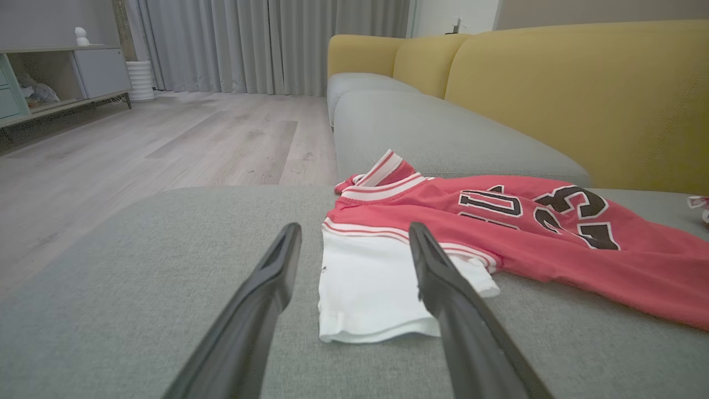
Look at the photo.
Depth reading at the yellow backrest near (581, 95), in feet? The range from the camera to the yellow backrest near (581, 95) is 2.3 feet.
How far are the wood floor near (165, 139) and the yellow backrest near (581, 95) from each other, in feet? distance from the wood floor near (165, 139) to the yellow backrest near (581, 95) is roughly 6.5 feet
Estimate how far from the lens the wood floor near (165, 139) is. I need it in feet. From where the picture was taken, the wood floor near (165, 139) is about 5.3 feet away.
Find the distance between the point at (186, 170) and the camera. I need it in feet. The estimated depth of the point at (186, 170) from the camera is 4.1 feet.
